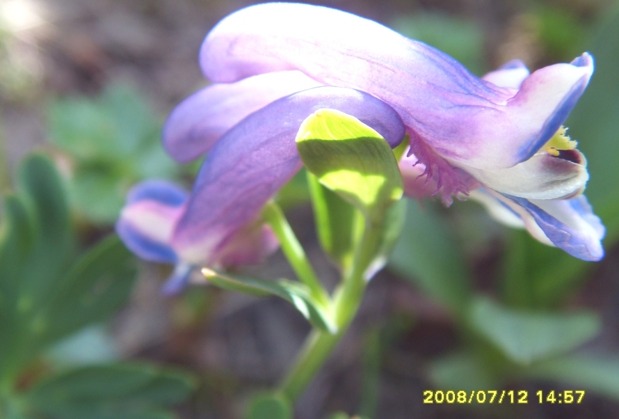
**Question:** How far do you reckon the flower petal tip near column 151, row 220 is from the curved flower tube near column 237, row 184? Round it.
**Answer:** 1 centimetre

